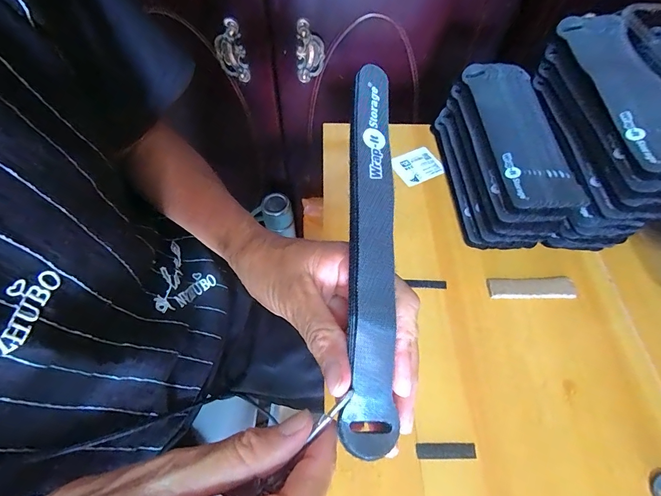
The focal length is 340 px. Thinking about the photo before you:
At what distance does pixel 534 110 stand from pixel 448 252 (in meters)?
0.18

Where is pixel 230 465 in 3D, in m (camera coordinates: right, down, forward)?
(-0.041, 0.090, 0.142)

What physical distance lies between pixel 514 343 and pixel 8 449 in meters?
0.39

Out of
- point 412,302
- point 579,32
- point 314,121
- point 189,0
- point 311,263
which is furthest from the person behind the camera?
point 314,121

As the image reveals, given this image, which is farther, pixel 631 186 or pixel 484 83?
pixel 484 83

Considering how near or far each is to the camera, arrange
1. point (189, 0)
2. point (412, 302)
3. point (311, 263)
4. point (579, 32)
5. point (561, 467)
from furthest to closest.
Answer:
point (189, 0)
point (579, 32)
point (561, 467)
point (311, 263)
point (412, 302)

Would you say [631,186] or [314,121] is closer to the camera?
[631,186]

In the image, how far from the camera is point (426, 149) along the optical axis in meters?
0.46

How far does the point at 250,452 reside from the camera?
145 millimetres

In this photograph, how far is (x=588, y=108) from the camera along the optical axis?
33.7cm

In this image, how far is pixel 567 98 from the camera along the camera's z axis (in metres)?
0.36

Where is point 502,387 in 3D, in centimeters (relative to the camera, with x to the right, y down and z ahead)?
(15.7, 12.7, 31.2)

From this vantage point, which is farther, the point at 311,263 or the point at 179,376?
the point at 179,376

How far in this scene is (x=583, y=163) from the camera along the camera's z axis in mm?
347

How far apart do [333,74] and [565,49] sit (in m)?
0.30

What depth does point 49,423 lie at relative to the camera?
217 millimetres

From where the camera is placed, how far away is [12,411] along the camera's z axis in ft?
0.64

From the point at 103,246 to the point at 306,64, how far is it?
42.9 cm

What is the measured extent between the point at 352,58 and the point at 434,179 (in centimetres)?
23.2

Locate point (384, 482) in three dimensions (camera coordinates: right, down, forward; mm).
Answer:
(41, 179, 262)

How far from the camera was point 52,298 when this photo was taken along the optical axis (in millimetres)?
187

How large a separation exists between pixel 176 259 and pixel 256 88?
336mm

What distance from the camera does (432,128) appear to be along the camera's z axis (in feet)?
1.54
